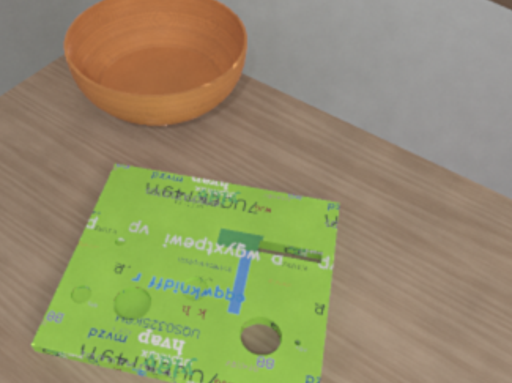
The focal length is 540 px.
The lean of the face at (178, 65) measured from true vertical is 90°.
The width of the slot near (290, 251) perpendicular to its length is 1.1 cm.
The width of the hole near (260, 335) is 2.9 cm.
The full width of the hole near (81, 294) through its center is 1.5 cm.
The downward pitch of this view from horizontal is 49°.
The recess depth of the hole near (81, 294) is 0.3 cm.
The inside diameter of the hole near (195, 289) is 2.0 cm.
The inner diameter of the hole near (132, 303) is 2.7 cm.
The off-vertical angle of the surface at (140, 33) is 38°.
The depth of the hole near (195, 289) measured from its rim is 0.3 cm.
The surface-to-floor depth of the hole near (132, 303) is 0.6 cm.
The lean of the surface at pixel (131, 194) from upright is 90°.
